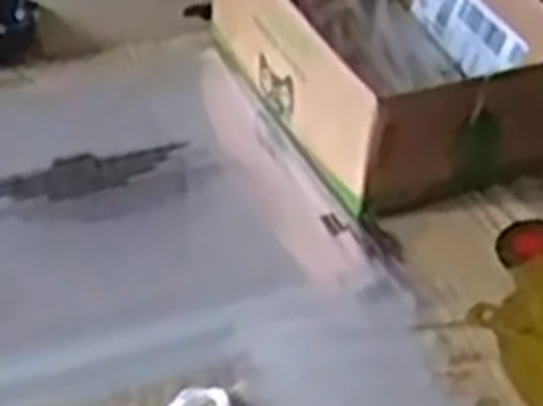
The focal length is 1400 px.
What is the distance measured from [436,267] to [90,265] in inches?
6.42

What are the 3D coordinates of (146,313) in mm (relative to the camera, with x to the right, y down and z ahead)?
(-56, 50, 629)

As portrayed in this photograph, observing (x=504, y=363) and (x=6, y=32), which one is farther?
(x=6, y=32)

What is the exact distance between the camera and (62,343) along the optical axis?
608mm

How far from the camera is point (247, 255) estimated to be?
662 mm

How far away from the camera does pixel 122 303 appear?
63.5cm

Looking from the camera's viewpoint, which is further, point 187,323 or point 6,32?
point 6,32

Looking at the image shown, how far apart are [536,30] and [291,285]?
203 millimetres

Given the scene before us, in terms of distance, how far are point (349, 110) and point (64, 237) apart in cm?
14.9

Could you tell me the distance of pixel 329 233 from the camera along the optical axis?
26.52 inches

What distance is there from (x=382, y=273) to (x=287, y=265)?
0.147 ft

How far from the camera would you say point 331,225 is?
678 millimetres

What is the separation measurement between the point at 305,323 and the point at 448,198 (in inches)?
4.81

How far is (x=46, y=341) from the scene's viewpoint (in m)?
0.608

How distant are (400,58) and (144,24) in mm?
151

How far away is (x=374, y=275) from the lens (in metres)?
0.653

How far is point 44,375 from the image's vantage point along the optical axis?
1.945ft

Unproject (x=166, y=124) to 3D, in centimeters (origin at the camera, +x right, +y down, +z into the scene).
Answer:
(-5.6, -4.2, 74.1)

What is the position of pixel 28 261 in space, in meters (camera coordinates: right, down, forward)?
(-0.113, 0.027, 0.649)

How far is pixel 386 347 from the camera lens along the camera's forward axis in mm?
613
